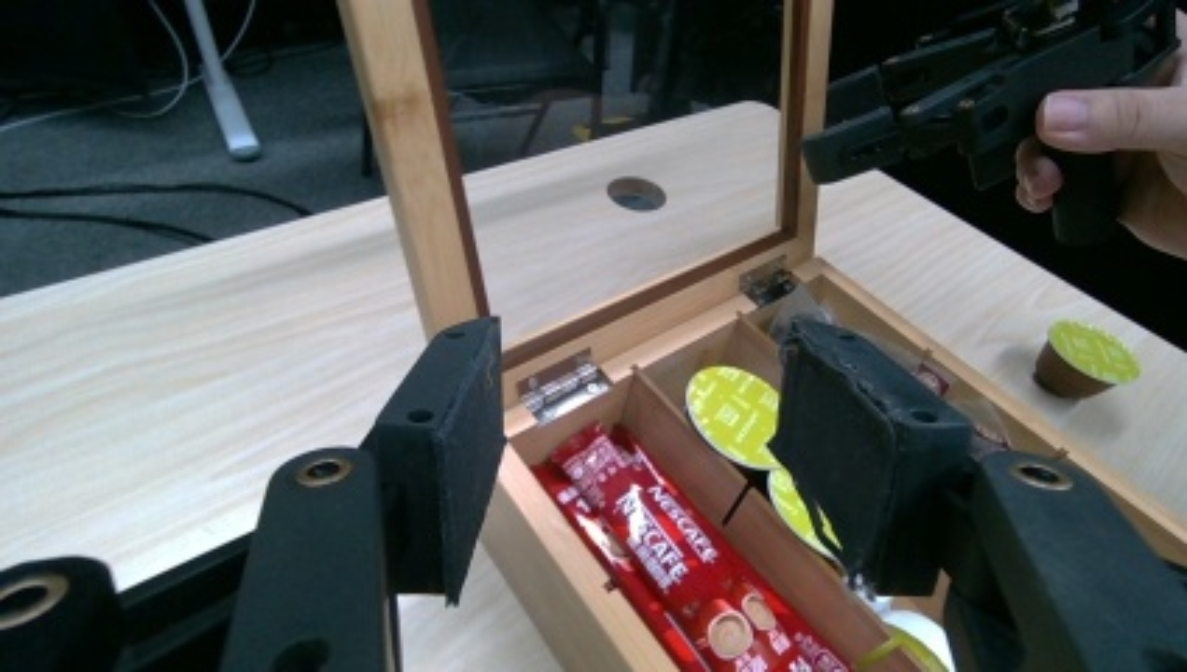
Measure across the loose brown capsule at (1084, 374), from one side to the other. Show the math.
True size ≈ 4.8 cm
Edges: (1074, 400), (1101, 332)
Size in the image = sqrt((1101 - 1074)^2 + (400 - 332)^2) = 73 px
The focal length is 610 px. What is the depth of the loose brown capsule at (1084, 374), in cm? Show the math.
Distance = focal length * true size / size in the image = 610 * 4.8 / 73 = 40.1 cm
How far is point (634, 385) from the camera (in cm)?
27.3
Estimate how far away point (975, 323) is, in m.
0.443
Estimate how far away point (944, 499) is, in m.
0.071
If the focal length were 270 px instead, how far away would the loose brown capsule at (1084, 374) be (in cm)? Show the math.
Distance = focal length * true size / size in the image = 270 * 4.8 / 73 = 17.8 cm
